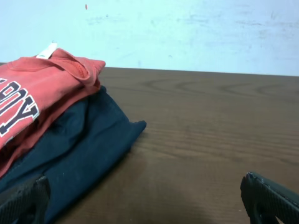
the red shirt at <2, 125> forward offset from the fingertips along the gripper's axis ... 10.1 centimeters
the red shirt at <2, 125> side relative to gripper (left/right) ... left
